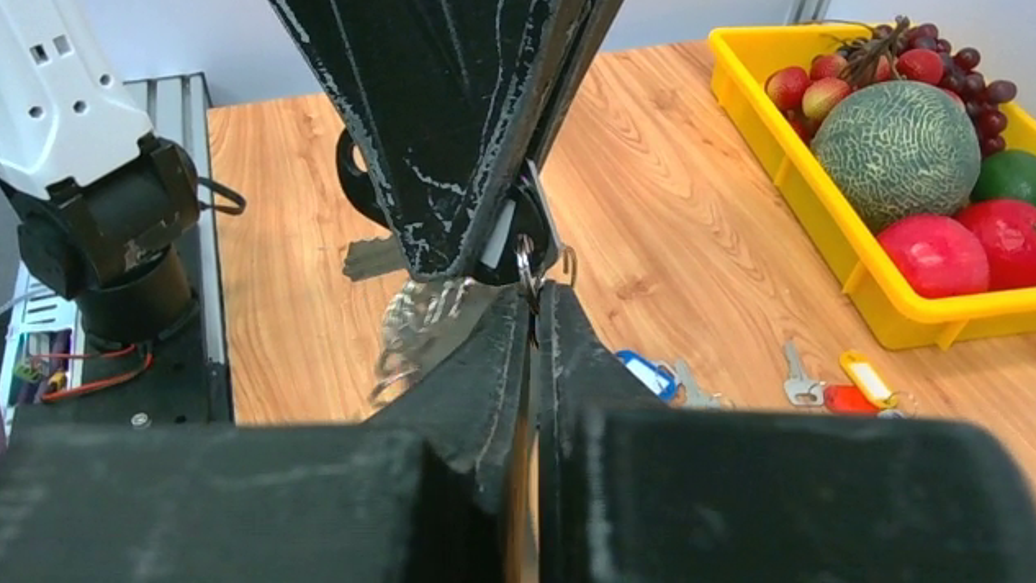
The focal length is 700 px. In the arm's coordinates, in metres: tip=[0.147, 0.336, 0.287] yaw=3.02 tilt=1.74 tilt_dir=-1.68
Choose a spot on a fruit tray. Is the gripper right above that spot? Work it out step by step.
Fruit tray: at (909, 320)
Spot straight below the gripper: (505, 303)
Error right in the image ~ 0.273 m
Error up in the image ~ 0.211 m, after correcting for the viewing angle (in raw pixels, the point is below the landing spot)
Image right, in the arm's axes = (cos(yaw), sin(yaw)) = (cos(3.02), sin(3.02)) = (-0.993, 0.121)
Image up, in the arm's axes = (-sin(yaw), cos(yaw)) = (-0.121, -0.993)
Move = error right * image right + error up * image up = 0.273 * (-0.993, 0.121) + 0.211 * (-0.121, -0.993) = (-0.297, -0.176) m
New position = tip + move = (0.147, 0.336) + (-0.297, -0.176) = (-0.150, 0.160) m
Length of the move = sqrt((-0.297)**2 + (-0.176)**2) = 0.345 m
Lined up (within 0.02 m)? 0.345 >= 0.02, so no
